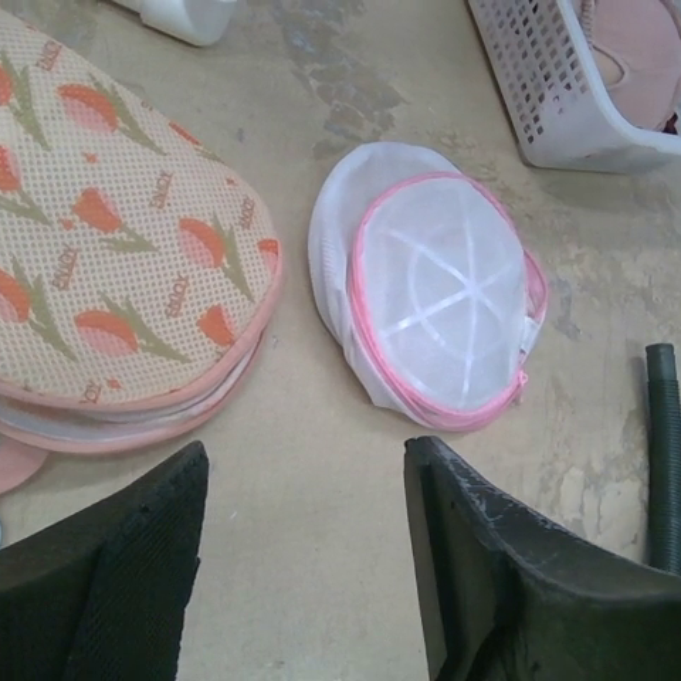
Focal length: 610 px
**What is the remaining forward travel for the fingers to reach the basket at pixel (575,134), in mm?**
369

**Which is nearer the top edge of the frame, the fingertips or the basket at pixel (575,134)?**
the basket at pixel (575,134)

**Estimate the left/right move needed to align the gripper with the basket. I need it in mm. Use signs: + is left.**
-189

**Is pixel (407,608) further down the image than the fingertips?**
yes

